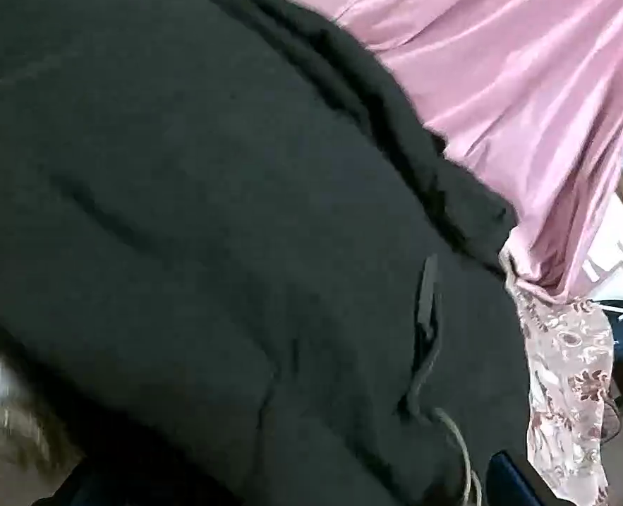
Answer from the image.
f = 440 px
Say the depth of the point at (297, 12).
roughly 32.9 cm
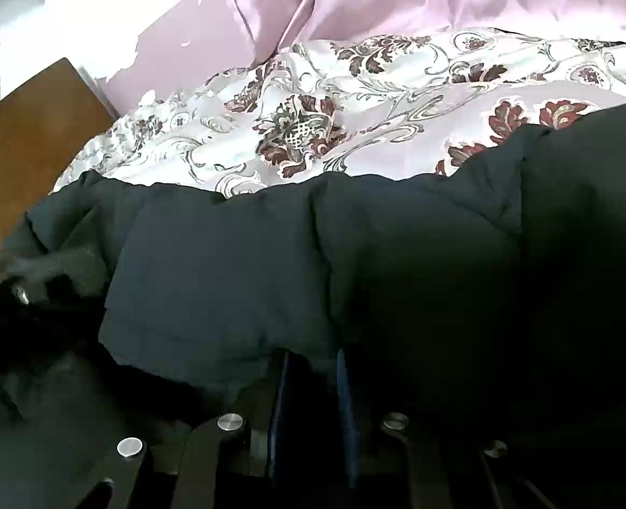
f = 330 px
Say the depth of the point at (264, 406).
roughly 7.3 cm
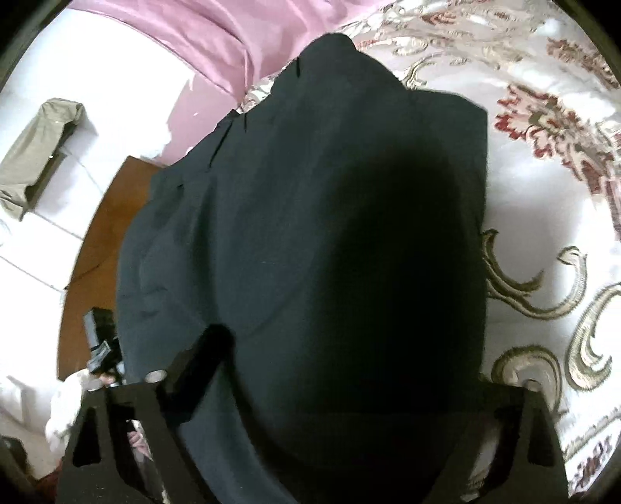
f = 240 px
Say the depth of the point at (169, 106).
roughly 93.0 cm
